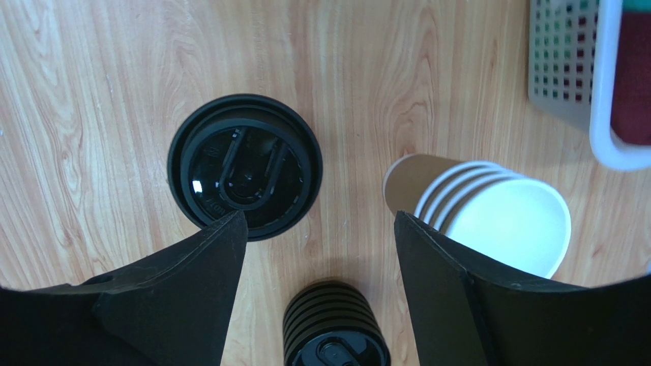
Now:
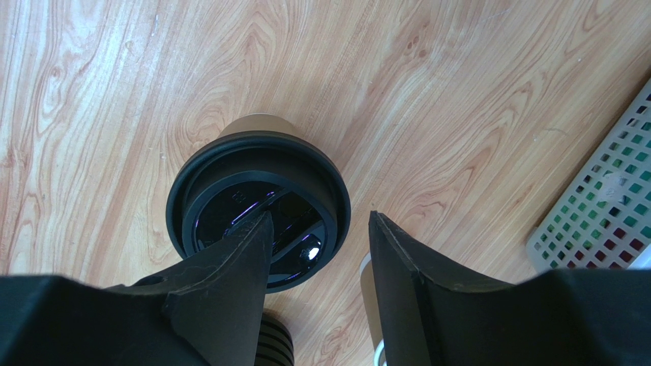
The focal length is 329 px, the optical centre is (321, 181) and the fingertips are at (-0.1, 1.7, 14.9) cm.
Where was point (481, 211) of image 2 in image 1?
[463, 90]
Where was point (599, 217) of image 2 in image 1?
[561, 26]
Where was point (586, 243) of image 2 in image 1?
[565, 53]
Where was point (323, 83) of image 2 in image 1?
[252, 55]
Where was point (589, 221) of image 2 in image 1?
[557, 34]
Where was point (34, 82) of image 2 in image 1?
[55, 170]
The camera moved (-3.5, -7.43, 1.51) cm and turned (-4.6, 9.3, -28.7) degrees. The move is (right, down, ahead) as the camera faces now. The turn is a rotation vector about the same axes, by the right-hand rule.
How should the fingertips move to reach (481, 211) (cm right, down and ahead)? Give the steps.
Match in image 1: (463, 90)
Lens distortion: small
With the camera's turn undone = (463, 90) rotated by (4.6, -9.3, 28.7) degrees = (438, 132)
Disparity in y = 132 − 211 = -79 px
Pixels from centre = 132 − 181 = -49 px
Depth = (focal length × move down − pixels from centre × move ahead) / disparity = (329 × (-7.43) − (-49) × 1.51) / (-79) = (-2444.47 − (-73.99)) / (-79) = -2370.48 / (-79) = 30.0 cm
Right of the camera = (x − centre x) × depth / focal length = (481 − 321) × 30.0 / 329 = 14.6 cm
Down from the camera = (y − centre y) × depth / focal length = (211 − 181) × 30.0 / 329 = 2.7 cm
From the fingertips = (right, down, depth) − fingertips = (14.6, 2.7, 30.0) − (-0.1, 1.7, 14.9) = (14.7, 1.0, 15.1) cm
Between the fingers? no
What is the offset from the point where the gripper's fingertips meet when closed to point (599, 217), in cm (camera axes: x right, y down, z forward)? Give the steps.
Match in image 1: (561, 26)
Lens distortion: small
With the camera's turn undone = (561, 26) rotated by (4.6, -9.3, 28.7) degrees = (539, 126)
Disparity in y = 126 − 217 = -91 px
Pixels from centre = 126 − 181 = -55 px
Depth = (focal length × move down − pixels from centre × move ahead) / disparity = (329 × (-7.43) − (-55) × 1.51) / (-91) = (-2444.47 − (-83.05)) / (-91) = -2361.42 / (-91) = 25.9 cm
Right of the camera ≈ 22.2 cm
Down from the camera ≈ 2.9 cm
From the fingertips = (right, down, depth) − fingertips = (22.2, 2.9, 25.9) − (-0.1, 1.7, 14.9) = (22.3, 1.2, 11.0) cm
Between the fingers? no
